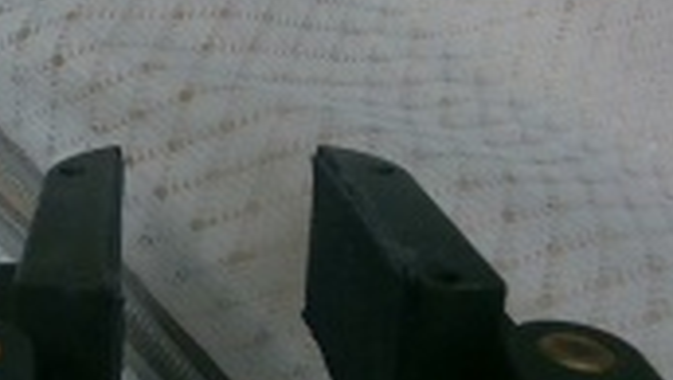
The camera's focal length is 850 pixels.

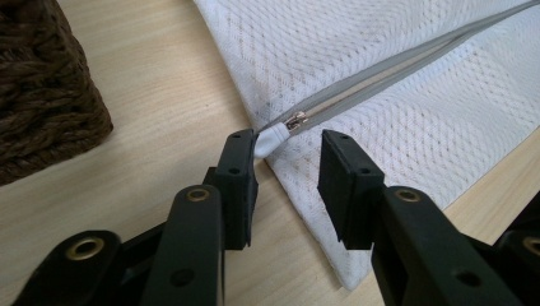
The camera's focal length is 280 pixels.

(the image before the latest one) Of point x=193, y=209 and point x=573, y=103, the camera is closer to point x=193, y=209.
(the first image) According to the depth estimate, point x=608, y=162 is 152 mm from the camera.
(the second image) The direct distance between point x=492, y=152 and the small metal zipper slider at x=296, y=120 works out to 140 mm.
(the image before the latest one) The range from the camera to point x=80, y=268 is 72 mm.
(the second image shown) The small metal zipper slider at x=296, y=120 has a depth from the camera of 135 mm.
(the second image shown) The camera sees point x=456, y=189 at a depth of 158 mm.
